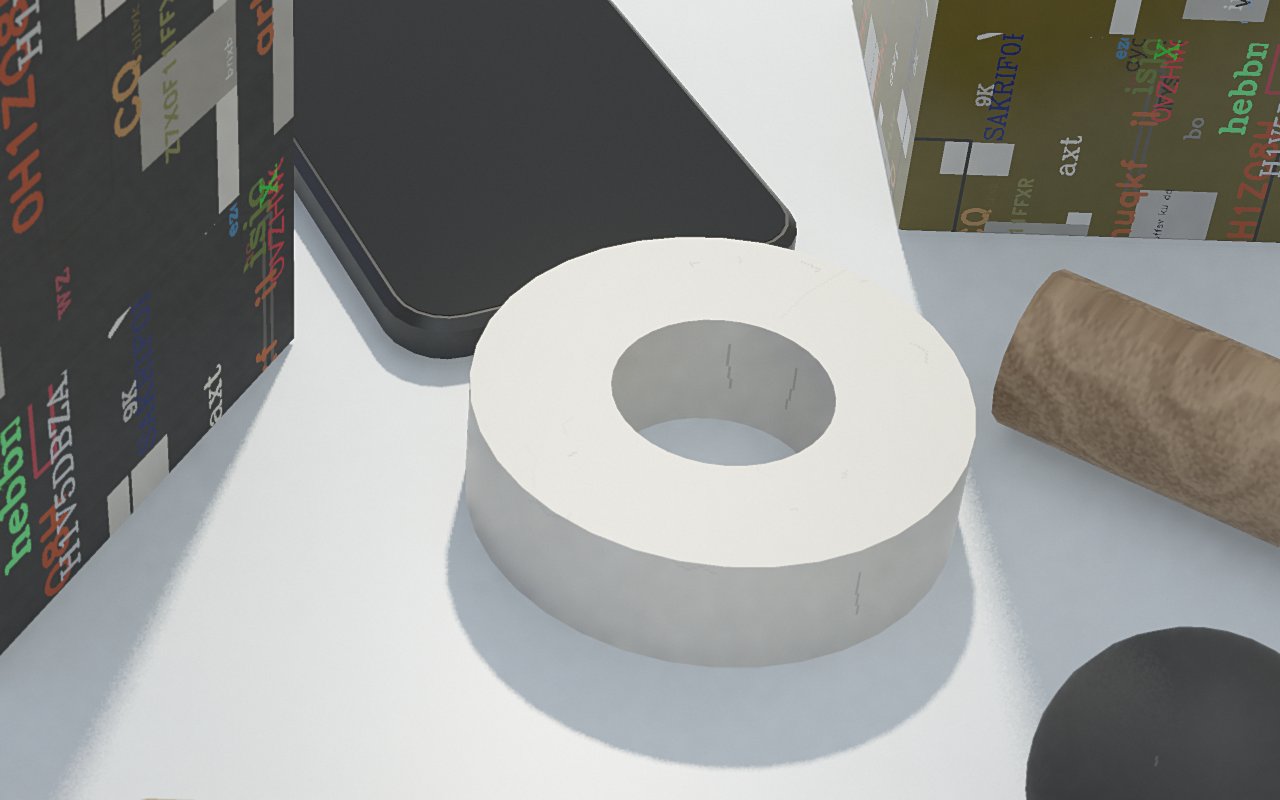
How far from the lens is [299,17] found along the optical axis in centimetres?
46.6

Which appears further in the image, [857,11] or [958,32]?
[857,11]

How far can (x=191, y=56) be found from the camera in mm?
351

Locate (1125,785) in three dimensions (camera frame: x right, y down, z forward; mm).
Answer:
(56, 45, 313)

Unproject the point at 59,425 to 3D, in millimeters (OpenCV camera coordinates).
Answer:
(-75, 3, 351)

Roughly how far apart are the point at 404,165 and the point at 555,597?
96mm

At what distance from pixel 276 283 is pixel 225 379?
0.017m

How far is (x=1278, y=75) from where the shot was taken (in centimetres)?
42.9

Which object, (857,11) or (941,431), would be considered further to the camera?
(857,11)

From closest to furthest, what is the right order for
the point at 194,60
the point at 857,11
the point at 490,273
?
the point at 194,60 → the point at 490,273 → the point at 857,11

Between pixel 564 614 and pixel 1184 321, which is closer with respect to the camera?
pixel 564 614

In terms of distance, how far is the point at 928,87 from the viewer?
0.427m

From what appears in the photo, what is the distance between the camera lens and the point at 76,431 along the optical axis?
0.356 metres

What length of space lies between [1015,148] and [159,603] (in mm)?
159

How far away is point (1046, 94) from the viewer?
0.429 meters

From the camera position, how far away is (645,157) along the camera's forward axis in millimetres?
442

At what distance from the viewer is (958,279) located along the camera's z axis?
0.437 m

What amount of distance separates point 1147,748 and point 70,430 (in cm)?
14.4

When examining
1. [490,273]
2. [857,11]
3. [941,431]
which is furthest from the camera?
[857,11]

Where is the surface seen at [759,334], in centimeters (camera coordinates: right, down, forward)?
(1.7, -1.0, 39.4)

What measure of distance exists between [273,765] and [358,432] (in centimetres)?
6.6

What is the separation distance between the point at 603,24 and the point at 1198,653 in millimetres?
194

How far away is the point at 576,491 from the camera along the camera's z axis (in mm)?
363
